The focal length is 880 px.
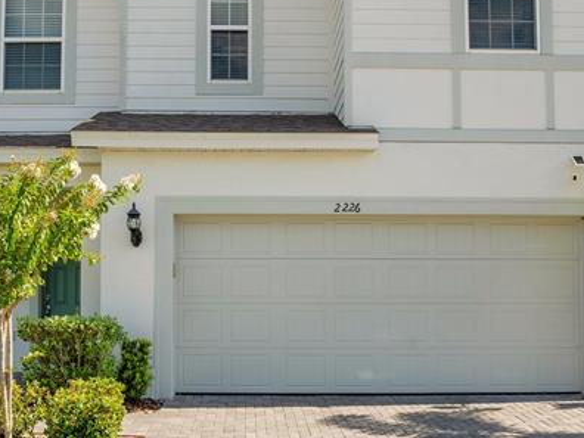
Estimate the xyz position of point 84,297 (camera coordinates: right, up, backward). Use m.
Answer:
(-2.96, -1.11, -12.43)

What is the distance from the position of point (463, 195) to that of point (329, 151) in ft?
6.13

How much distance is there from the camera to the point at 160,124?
11.8 meters

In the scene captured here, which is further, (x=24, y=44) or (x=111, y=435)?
(x=24, y=44)

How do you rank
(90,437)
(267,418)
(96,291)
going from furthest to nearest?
1. (96,291)
2. (267,418)
3. (90,437)

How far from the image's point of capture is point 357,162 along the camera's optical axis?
38.0 feet

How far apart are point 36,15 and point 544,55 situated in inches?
299

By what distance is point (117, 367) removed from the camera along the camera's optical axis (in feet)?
35.8

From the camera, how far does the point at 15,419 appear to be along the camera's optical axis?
8.33 meters

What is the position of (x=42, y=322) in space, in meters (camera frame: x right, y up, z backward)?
(-2.97, -1.22, -10.31)

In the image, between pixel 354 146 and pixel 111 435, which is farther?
pixel 354 146

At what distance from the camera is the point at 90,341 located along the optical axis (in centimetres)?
1026

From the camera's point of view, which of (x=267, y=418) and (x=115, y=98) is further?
(x=115, y=98)

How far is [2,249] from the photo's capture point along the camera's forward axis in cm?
725

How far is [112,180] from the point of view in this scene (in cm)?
1156

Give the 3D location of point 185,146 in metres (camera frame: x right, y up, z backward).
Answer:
(-1.38, 0.93, -11.26)

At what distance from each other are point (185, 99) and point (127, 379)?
4.36 metres

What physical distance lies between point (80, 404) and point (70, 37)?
7556mm

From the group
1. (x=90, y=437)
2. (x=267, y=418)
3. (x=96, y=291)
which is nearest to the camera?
(x=90, y=437)

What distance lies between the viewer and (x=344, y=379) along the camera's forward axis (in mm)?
11662

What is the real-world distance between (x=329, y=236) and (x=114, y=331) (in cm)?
312

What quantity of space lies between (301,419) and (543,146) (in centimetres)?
487

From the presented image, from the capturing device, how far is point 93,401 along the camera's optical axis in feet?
24.9
